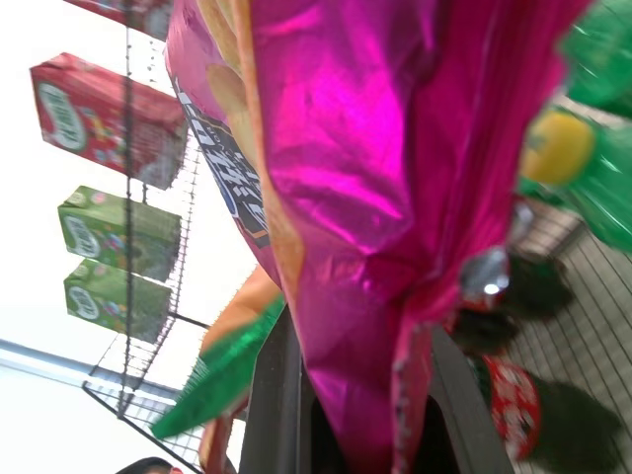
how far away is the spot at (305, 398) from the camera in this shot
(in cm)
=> Approximately 6.0 cm
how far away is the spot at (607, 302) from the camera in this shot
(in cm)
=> Approximately 31.2 cm
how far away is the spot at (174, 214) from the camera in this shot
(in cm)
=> Approximately 46.7 cm
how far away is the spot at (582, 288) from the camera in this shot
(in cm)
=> Approximately 34.5 cm
